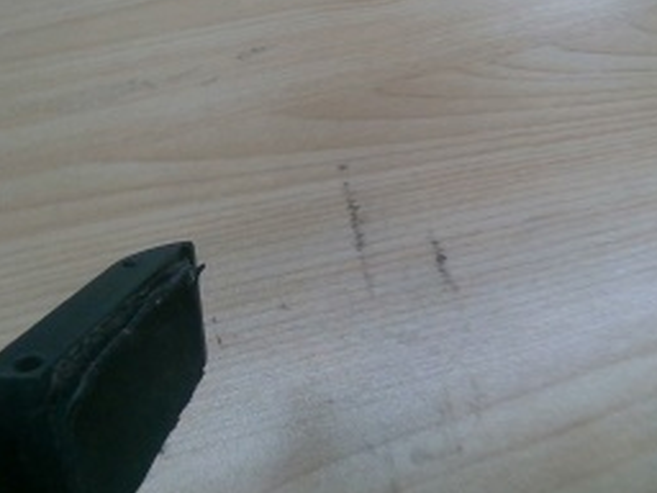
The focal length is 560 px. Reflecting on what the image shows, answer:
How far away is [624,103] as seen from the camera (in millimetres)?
166

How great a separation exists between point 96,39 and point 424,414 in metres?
0.17

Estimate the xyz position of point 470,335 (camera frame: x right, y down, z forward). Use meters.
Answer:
(0.037, 0.023, 0.142)

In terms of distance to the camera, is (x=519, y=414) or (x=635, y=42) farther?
(x=635, y=42)

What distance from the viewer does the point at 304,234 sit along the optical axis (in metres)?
0.16

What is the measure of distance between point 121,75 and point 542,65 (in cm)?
14.3

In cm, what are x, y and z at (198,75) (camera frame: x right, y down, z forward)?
(-4.3, -5.8, 19.2)

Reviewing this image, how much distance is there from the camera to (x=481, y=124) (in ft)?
0.56

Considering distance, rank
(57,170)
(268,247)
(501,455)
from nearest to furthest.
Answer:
(501,455) → (268,247) → (57,170)

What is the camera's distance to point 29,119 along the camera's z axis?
19.2 cm

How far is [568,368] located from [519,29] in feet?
0.38

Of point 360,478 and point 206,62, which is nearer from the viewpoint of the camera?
point 360,478

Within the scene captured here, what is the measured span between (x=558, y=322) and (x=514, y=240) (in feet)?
0.08

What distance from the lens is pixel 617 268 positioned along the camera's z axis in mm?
144

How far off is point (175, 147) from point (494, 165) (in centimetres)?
9.9

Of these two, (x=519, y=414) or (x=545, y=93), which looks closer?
(x=519, y=414)

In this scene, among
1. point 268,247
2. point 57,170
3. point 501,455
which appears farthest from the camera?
point 57,170

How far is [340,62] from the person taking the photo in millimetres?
187

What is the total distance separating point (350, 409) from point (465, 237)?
0.185 ft

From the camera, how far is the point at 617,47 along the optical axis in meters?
0.18

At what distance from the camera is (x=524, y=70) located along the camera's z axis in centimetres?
17.6

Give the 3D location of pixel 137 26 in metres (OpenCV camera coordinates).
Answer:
(-0.068, -0.079, 0.206)

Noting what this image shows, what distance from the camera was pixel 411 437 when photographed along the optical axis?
13.4 cm
